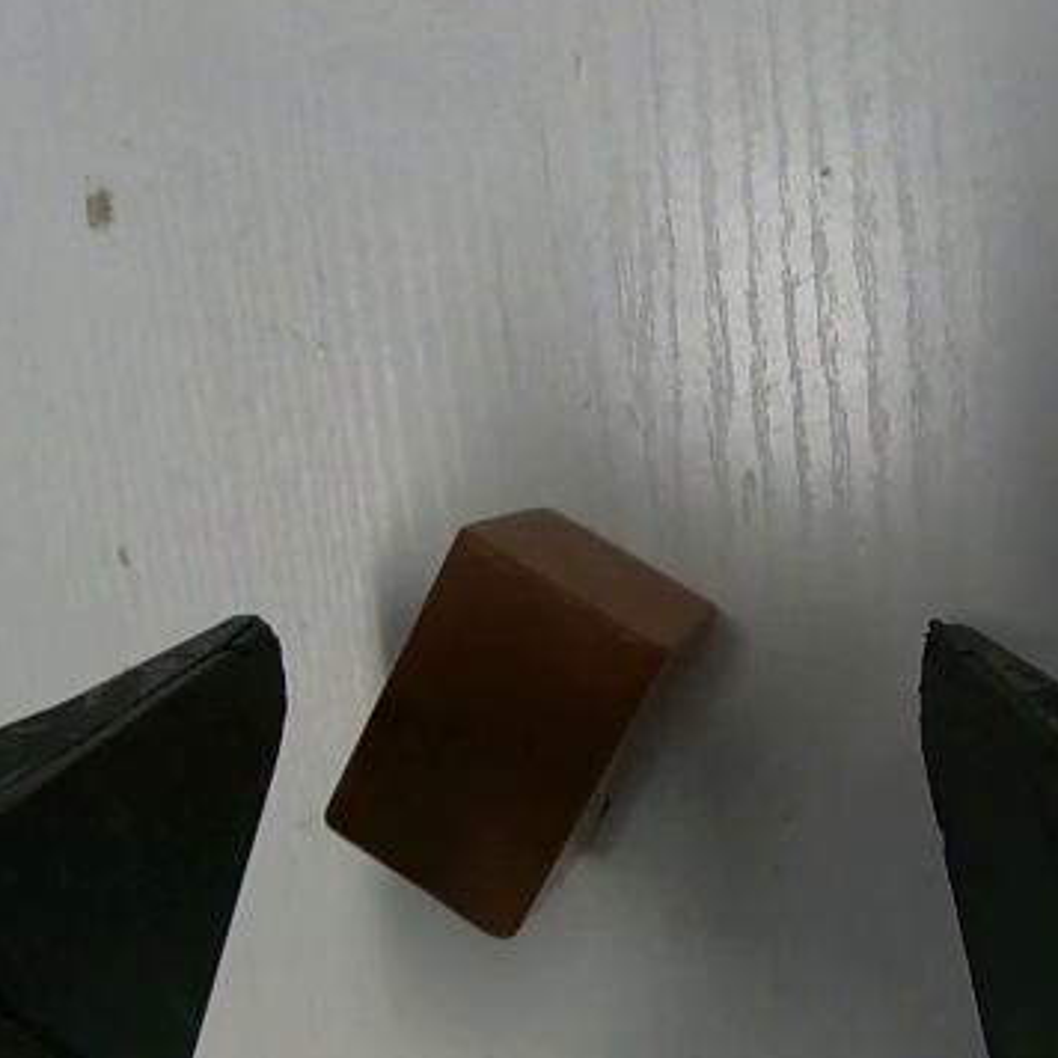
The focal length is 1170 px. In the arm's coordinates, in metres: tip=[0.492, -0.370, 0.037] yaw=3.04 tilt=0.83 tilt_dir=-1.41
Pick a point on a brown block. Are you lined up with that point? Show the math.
Brown block: pixel (545, 640)
Where the gripper would land, going straight down: (595, 650)
Error right in the picture ~ -0.001 m
Error up in the picture ~ 0.004 m
Picture right, in the arm's axes = (cos(yaw), sin(yaw)) = (cos(3.04), sin(3.04)) = (-0.995, 0.101)
Picture up, in the arm's axes = (-sin(yaw), cos(yaw)) = (-0.101, -0.995)
Move = error right * picture right + error up * picture up = -0.001 * (-0.995, 0.101) + 0.004 * (-0.101, -0.995) = (0.001, -0.004) m
Target = tip + move = (0.492, -0.370) + (0.001, -0.004) = (0.493, -0.374) m
Distance to move = sqrt(0.001**2 + (-0.004)**2) = 0.004 m
Lined up (within 0.02 m)? 0.004 < 0.02, so yes
